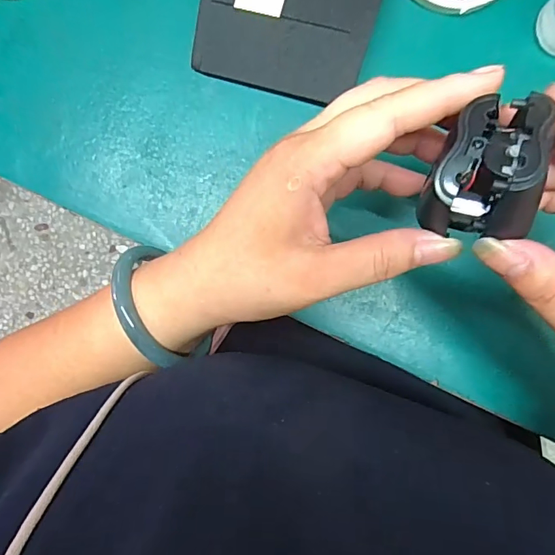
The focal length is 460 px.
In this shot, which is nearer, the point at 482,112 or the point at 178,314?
the point at 482,112

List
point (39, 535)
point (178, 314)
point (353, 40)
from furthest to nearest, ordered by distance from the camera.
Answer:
point (353, 40) > point (178, 314) > point (39, 535)

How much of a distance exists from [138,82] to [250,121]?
84 mm

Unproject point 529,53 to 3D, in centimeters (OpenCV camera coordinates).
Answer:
(16.0, -14.2, 32.0)

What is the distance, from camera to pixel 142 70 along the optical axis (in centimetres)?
32.3

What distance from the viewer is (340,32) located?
29.2 cm

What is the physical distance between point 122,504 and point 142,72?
0.289 meters

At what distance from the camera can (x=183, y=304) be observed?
209 mm

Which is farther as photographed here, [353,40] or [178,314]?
[353,40]

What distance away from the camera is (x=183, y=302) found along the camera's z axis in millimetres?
209

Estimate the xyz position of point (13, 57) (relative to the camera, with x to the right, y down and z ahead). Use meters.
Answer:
(-0.190, -0.155, 0.323)

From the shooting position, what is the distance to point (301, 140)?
18.8 centimetres

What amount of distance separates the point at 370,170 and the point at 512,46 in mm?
157

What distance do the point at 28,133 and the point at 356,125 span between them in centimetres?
25.8

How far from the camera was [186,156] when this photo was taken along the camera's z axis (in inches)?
12.76

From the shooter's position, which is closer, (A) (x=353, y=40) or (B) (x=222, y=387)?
(B) (x=222, y=387)

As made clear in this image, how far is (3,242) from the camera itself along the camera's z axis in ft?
3.448

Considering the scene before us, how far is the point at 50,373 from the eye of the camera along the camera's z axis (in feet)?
0.753

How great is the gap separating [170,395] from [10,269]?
42.09 inches

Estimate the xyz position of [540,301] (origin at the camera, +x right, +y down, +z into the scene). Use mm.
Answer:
(101, 10, 186)

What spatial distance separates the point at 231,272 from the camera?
194 mm

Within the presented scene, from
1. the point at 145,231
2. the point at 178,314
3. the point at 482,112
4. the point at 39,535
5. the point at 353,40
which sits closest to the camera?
the point at 39,535

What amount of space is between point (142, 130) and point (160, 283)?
15.7 cm
